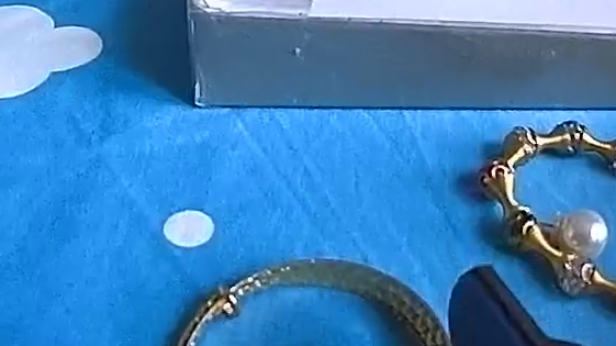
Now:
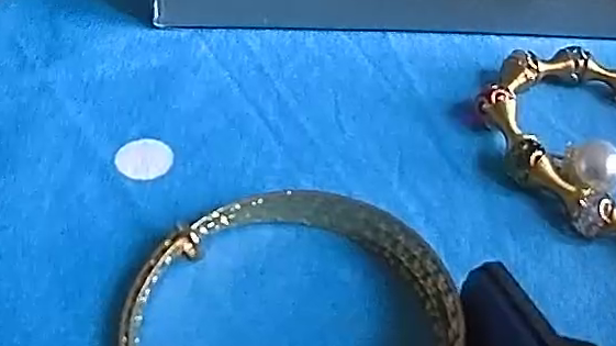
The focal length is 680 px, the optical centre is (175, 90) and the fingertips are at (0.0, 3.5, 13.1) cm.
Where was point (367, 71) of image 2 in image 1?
[384, 147]
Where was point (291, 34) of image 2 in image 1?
[318, 113]
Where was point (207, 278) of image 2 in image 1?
[243, 333]
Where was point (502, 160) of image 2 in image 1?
[499, 228]
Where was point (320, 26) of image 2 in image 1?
[343, 105]
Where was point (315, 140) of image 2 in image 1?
[337, 210]
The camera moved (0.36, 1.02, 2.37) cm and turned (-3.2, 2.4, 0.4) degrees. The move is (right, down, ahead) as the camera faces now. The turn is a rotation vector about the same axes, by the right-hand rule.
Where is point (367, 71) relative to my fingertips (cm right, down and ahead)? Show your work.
Same point in image 1: (384, 147)
Lens distortion: too large to triangulate
Estimated depth ≈ 16.8 cm
Right of the camera ≈ 4.9 cm
Down from the camera ≈ -0.5 cm
From the fingertips = (right, down, depth) − fingertips = (4.9, -0.5, 16.8) − (0.0, 3.5, 13.1) = (4.9, -4.0, 3.7) cm
Between the fingers? no
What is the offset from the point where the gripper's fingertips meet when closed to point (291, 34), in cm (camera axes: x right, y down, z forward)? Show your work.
Same point in image 1: (318, 113)
Lens distortion: small
Without the rotation = (318, 113) rotated by (3.2, -2.4, -0.4) degrees = (288, 74)
Parallax in y = 74 − 34 = 40 px
Pixels from centre = 74 − 90 = -16 px
Depth = (focal length × move down − pixels from centre × move ahead) / parallax = (680 × 1.02 − (-16) × 2.37) / 40 = (693.6 − (-37.92)) / 40 = 731.52 / 40 = 18.3 cm
Right of the camera = (x − centre x) × depth / focal length = (291 − 175) × 18.3 / 680 = 3.1 cm
Down from the camera = (y − centre y) × depth / focal length = (34 − 90) × 18.3 / 680 = -1.5 cm
From the fingertips = (right, down, depth) − fingertips = (3.1, -1.5, 18.3) − (0.0, 3.5, 13.1) = (3.1, -5.0, 5.2) cm
Between the fingers? no
